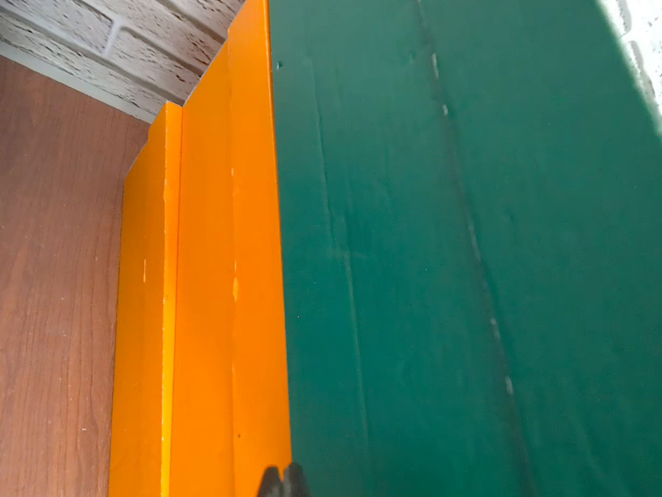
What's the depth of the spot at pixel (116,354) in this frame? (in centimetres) 29.4 cm
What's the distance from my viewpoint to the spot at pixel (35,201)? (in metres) 0.292 m
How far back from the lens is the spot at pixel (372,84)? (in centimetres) 13.2 cm
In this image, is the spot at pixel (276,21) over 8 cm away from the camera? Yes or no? Yes
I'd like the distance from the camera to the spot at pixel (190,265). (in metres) 0.225 m
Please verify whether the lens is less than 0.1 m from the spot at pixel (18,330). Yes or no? No
